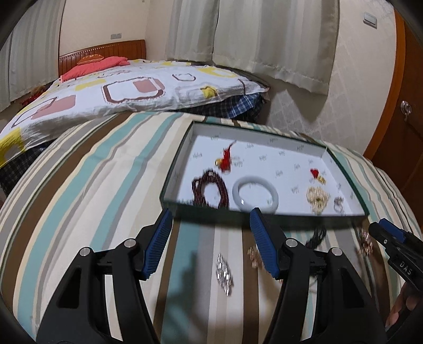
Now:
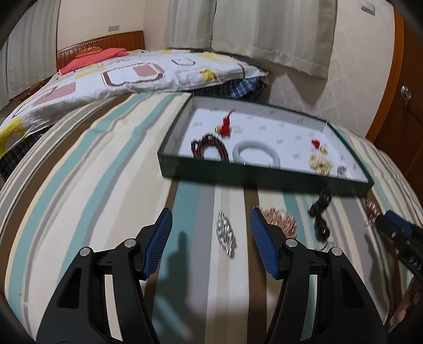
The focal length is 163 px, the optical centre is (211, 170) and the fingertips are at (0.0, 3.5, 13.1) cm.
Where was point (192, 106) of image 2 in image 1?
[192, 133]
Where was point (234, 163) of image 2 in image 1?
[233, 208]
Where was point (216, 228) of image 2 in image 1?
[216, 269]
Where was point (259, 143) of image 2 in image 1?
[259, 178]
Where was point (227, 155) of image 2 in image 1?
[227, 194]
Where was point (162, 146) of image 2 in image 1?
[164, 188]
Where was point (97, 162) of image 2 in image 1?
[99, 196]
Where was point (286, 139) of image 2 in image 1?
[286, 169]
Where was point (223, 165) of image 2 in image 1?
[223, 211]
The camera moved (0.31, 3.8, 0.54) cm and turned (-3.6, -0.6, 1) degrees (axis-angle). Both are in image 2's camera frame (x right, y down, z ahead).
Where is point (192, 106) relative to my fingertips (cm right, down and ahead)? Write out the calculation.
In image 1: (192, 133)
Lens distortion: too large to triangulate
Estimated depth ≈ 32.9 cm
Right of the camera ≈ -4.1 cm
Down from the camera ≈ -13.8 cm
From the fingertips = (right, down, depth) - fingertips = (-4.1, -13.8, 32.9) - (0.0, 3.5, 13.1) = (-4.1, -17.3, 19.8) cm
Would closing now pinch that exact spot? no
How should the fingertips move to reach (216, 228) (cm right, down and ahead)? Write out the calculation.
In image 1: (216, 269)
Lens distortion: too large to triangulate
Estimated depth ≈ 14.7 cm
Right of the camera ≈ 0.5 cm
Down from the camera ≈ 5.4 cm
From the fingertips = (right, down, depth) - fingertips = (0.5, 5.4, 14.7) - (0.0, 3.5, 13.1) = (0.5, 1.9, 1.6) cm
Would closing now pinch that exact spot? no
